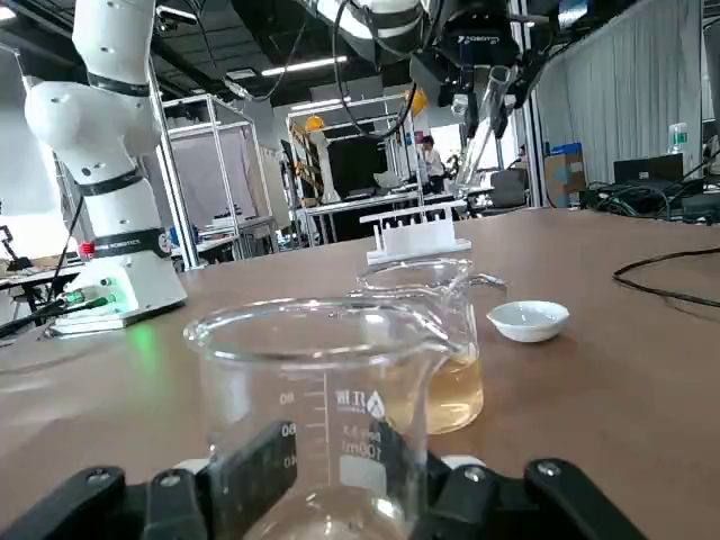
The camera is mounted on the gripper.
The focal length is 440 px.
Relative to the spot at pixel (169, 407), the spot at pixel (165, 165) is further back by 976 millimetres.
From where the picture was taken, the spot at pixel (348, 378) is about 115 millimetres away.
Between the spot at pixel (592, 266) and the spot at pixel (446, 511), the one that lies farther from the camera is the spot at pixel (592, 266).
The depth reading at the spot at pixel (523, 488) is 111 millimetres.
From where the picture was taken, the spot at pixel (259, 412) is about 116 millimetres away.
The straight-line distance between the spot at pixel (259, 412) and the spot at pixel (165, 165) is 1419 millimetres.
